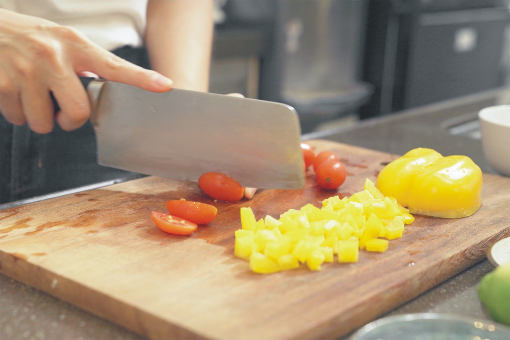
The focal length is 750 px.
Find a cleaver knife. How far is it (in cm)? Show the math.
Position in the image: (196, 134)
Edge pixels: (55, 110), (300, 153)
Size in the image = sqrt((300 - 55)**2 + (153 - 110)**2) = 249 px
Physical size ~ 21.4 cm
Depth = focal length * physical size / size in the image = 750 * 21.4 / 249 = 64.5 cm
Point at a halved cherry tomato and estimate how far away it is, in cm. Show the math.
Position in the image: (192, 210)
Edge pixels: (166, 205), (215, 215)
Size in the image = sqrt((215 - 166)**2 + (215 - 205)**2) = 50 px
Physical size ~ 3.9 cm
Depth = focal length * physical size / size in the image = 750 * 3.9 / 50 = 58.5 cm
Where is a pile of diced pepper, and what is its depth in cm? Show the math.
Position in the image: (321, 232)
Edge pixels: (234, 250), (411, 215)
Size in the image = sqrt((411 - 234)**2 + (250 - 215)**2) = 180 px
Physical size ~ 13.2 cm
Depth = focal length * physical size / size in the image = 750 * 13.2 / 180 = 55.0 cm
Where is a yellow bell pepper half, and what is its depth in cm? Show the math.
Position in the image: (433, 183)
Edge pixels: (379, 174), (481, 191)
Size in the image = sqrt((481 - 379)**2 + (191 - 174)**2) = 103 px
Physical size ~ 8.5 cm
Depth = focal length * physical size / size in the image = 750 * 8.5 / 103 = 61.9 cm
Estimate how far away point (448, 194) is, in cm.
60.7
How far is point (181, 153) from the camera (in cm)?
66.3
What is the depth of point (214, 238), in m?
0.571
